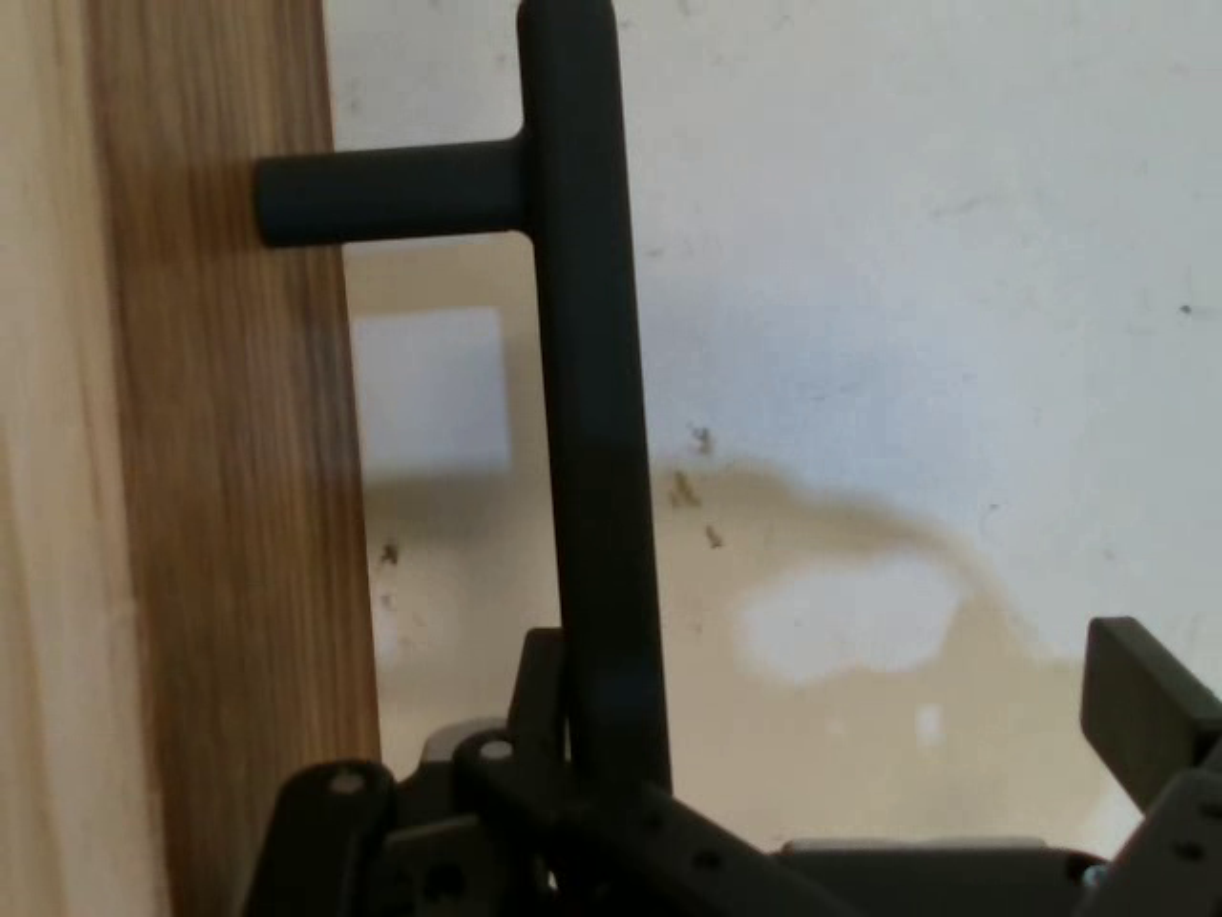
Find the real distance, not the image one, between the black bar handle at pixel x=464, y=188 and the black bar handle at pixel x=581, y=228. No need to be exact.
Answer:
2 cm
